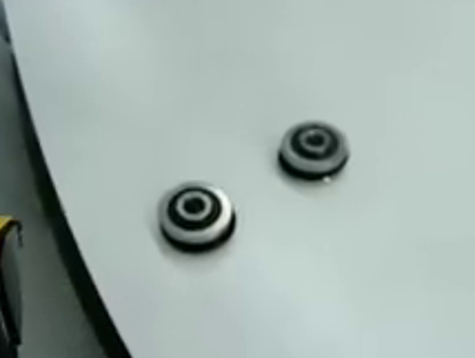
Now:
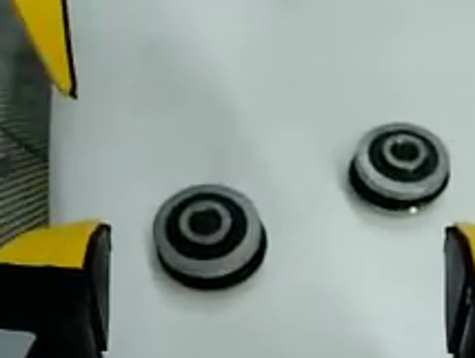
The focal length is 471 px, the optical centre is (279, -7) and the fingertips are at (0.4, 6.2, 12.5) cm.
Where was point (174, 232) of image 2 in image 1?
[173, 214]
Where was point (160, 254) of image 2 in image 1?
[164, 230]
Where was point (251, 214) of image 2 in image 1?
[223, 197]
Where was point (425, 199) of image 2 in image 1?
[333, 170]
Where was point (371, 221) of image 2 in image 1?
[301, 191]
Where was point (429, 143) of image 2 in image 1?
[331, 133]
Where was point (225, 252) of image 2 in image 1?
[210, 224]
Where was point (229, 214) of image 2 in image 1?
[209, 199]
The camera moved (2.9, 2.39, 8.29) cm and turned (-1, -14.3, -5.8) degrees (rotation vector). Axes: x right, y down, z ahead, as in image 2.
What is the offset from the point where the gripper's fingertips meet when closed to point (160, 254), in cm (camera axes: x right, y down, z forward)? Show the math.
Match in image 1: (164, 230)
Lens distortion: noticeable, but triangulation still works here
Without the rotation = (164, 230) rotated by (1, 14.3, 5.8) degrees = (262, 205)
Parallax in x = 262 - 160 = 102 px
Pixels from centre = 262 - 279 = -17 px
Depth = (focal length · move right - pixels from centre · move ahead) / parallax = (471 · 2.9 - (-17) · 8.29) / 102 = (1365.9 - (-140.93)) / 102 = 1506.83 / 102 = 14.8 cm
Right of the camera ≈ -4.3 cm
Down from the camera ≈ 9.4 cm
Offset = (right, down, depth) - fingertips = (-4.3, 9.4, 14.8) - (0.4, 6.2, 12.5) = (-4.7, 3.2, 2.3) cm
Between the fingers? no
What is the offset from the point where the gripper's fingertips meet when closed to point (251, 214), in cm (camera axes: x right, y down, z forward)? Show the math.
Match in image 1: (223, 197)
Lens distortion: too large to triangulate
Depth by eye ≈ 16.7 cm
Right of the camera ≈ -1.1 cm
Down from the camera ≈ 8.5 cm
Offset = (right, down, depth) - fingertips = (-1.1, 8.5, 16.7) - (0.4, 6.2, 12.5) = (-1.5, 2.3, 4.2) cm
Between the fingers? no
